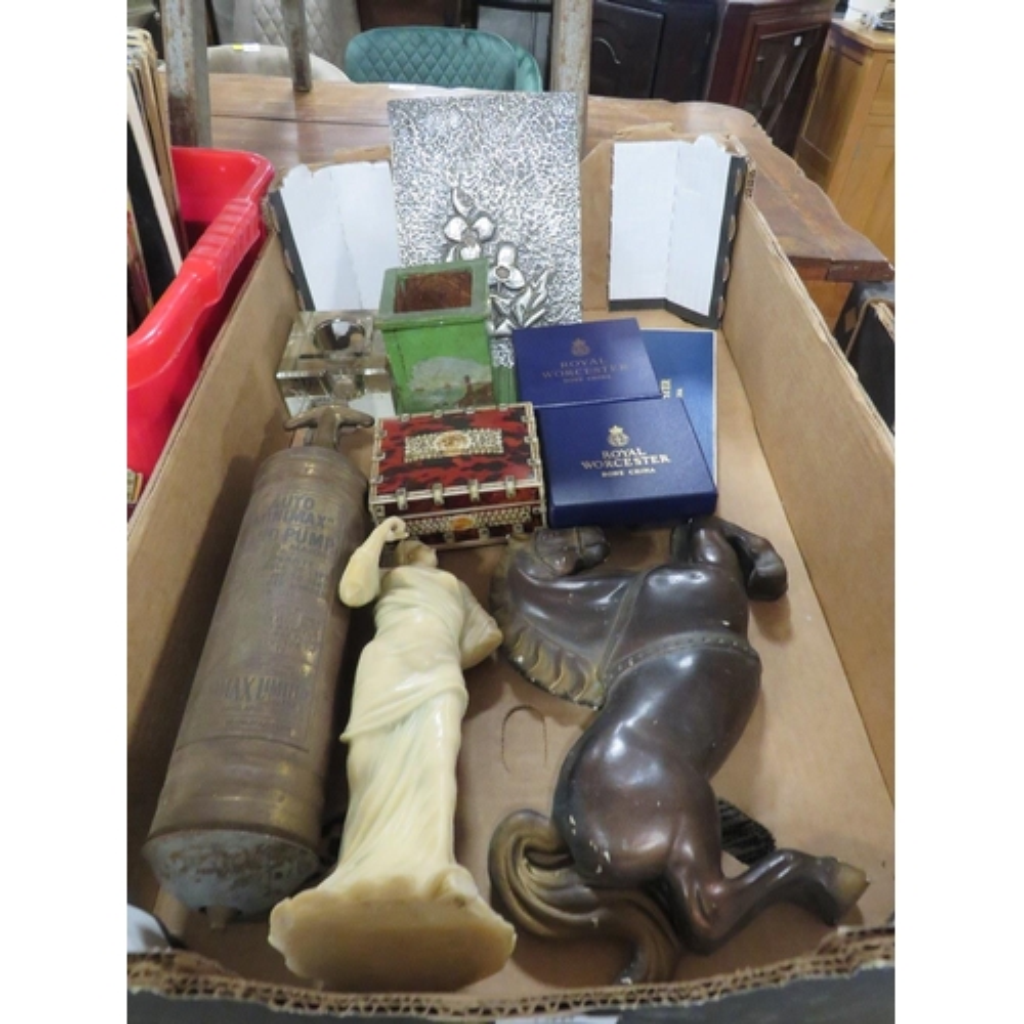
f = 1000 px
(1) Estimate the distance from the camera to the engraved metal canister. I need it in inches. Number only.
Solution: 19.8
(2) which is nearer, the alabaster madonna figurine seen at [402, 795] or the red plastic crate
Solution: alabaster madonna figurine
(3) Roughly how far is the red plastic crate seen at [193, 291] from the brown horse figurine seen at [646, 746] in the actual scene? I need it in inches. Number only.
Solution: 16.1
